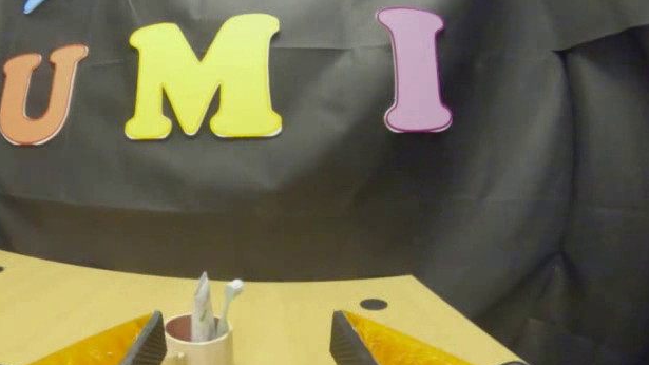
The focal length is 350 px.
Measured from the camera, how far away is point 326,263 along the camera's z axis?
28.82 inches

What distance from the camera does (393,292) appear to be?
26.16 inches

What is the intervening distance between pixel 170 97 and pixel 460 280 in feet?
2.71

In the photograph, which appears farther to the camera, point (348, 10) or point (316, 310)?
point (348, 10)

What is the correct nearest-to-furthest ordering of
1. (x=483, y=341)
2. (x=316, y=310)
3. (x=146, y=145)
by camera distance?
(x=483, y=341) < (x=316, y=310) < (x=146, y=145)

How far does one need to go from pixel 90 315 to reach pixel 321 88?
0.68 metres

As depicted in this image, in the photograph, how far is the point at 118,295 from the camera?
0.55 metres

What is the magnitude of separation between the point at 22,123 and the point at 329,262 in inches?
35.26

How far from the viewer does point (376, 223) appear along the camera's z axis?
28.48 inches

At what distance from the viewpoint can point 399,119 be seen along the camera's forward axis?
67.6 cm

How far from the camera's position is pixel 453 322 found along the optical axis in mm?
514

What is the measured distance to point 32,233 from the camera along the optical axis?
2.084ft

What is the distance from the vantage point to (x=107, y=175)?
0.66 metres

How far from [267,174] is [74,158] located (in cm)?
47.7

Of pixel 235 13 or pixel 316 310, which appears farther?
pixel 235 13

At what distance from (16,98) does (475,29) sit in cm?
122.4

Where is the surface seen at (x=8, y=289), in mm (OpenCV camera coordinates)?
(-641, 279, 444)

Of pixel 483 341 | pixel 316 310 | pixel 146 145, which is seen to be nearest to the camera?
pixel 483 341

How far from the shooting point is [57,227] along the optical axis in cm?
64.1

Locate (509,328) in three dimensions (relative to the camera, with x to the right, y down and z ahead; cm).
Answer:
(52.7, 44.4, 74.1)

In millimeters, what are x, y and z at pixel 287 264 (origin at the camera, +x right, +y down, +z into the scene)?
(-76, 205, 725)

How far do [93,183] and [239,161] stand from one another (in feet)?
1.17
